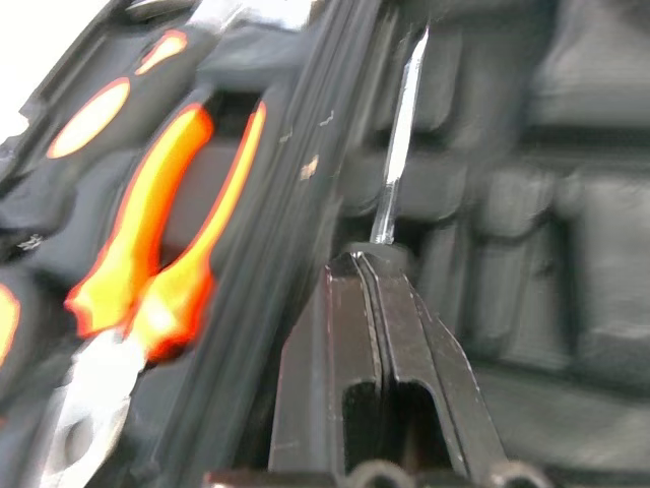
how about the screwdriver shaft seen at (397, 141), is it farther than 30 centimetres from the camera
no

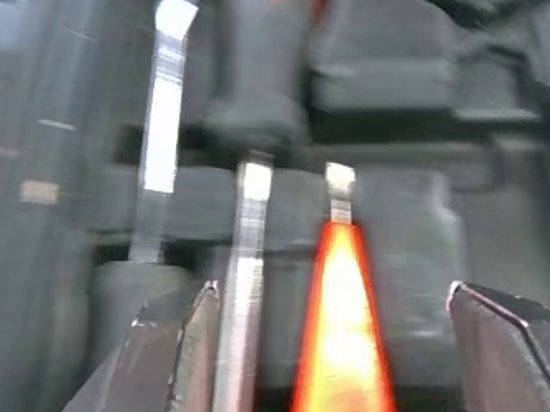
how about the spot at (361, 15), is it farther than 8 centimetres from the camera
yes

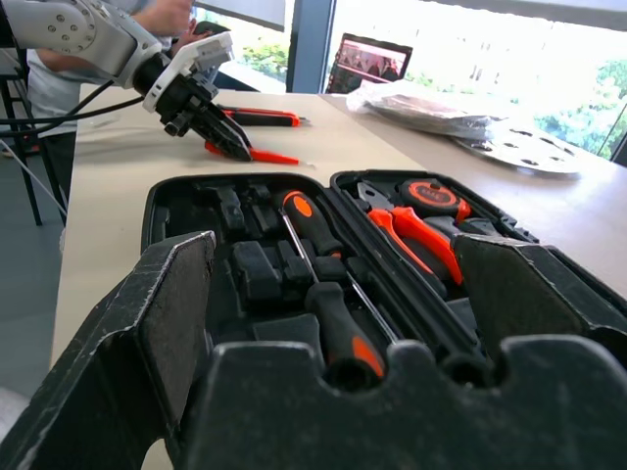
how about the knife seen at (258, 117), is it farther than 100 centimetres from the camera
no

